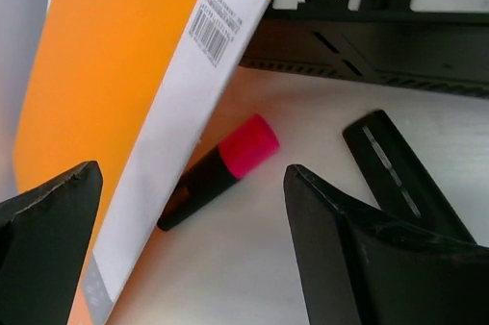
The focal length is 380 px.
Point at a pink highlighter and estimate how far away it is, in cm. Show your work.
Position in the image: (226, 169)
Opposite edges: (200, 159), (225, 190)
Apparent size = √((225 - 200)² + (190 - 159)²) = 40 px
True size ≈ 2.6 cm
Distance from the camera = focal length · true size / apparent size = 380 · 2.6 / 40 = 24.7 cm
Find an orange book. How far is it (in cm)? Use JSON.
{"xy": [115, 68], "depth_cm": 20.2}
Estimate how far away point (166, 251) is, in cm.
27.0
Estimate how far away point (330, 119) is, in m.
0.212
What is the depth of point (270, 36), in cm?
16.8
